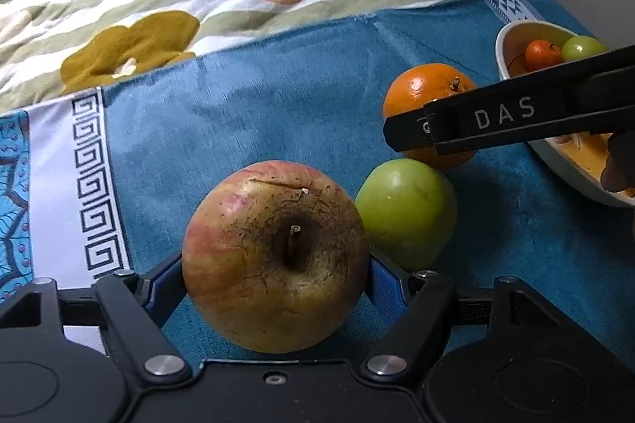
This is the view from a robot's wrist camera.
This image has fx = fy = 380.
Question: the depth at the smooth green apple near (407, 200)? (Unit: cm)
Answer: 16.2 centimetres

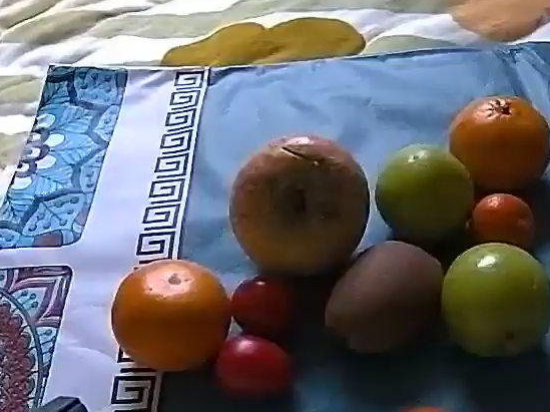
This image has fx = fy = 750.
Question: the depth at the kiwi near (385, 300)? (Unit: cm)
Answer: 35.1 centimetres

